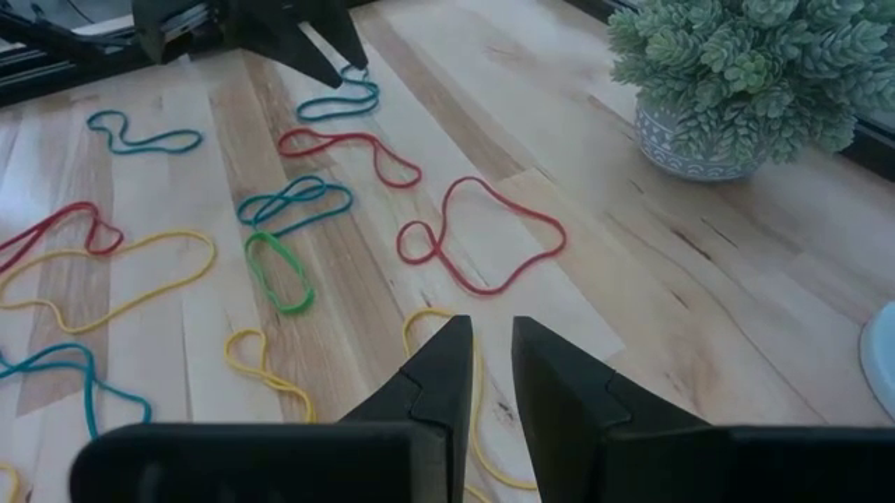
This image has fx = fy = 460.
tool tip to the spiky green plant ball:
21 cm
